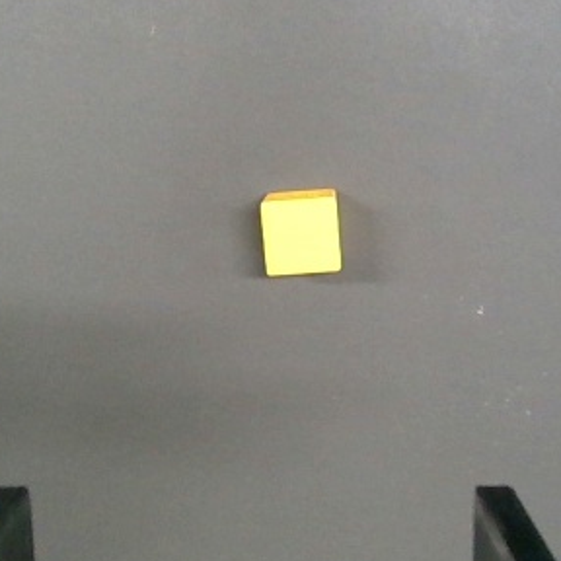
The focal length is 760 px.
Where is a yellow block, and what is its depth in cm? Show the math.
Position in the image: (297, 219)
Endpoints: (297, 192), (304, 273)
Span in pixels = √((304 - 297)² + (273 - 192)²) = 81 px
True span ≈ 5.4 cm
Depth = focal length × true span / span in pixels = 760 × 5.4 / 81 = 50.7 cm
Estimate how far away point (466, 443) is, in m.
0.575
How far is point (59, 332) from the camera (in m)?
0.572
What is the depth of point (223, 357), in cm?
57.1
